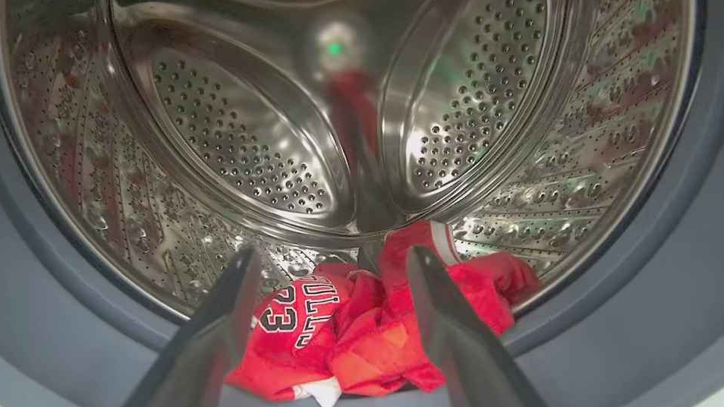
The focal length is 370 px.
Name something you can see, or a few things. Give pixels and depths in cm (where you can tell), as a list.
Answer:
- clothes [370, 326]: 20.0 cm
- drum [272, 123]

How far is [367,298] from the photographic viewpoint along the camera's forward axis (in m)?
0.219

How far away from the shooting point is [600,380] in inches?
5.93

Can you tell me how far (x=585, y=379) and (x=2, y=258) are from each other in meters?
0.280

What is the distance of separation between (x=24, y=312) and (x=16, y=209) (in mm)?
59

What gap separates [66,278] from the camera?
0.196m

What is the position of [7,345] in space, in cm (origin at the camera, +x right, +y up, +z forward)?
(-16.2, -6.4, 14.6)

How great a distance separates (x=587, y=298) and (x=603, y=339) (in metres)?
0.019

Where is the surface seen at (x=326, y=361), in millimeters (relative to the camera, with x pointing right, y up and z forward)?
(-20, -90, 201)

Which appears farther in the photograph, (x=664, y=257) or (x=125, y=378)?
(x=125, y=378)

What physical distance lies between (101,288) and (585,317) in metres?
0.259

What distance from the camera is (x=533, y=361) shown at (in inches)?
7.02

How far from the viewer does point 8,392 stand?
0.138m

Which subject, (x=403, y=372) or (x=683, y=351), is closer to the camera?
(x=683, y=351)

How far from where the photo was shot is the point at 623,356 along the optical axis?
0.480 ft

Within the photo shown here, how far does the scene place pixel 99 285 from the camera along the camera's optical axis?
20.4 centimetres

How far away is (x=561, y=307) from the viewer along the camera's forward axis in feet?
0.580
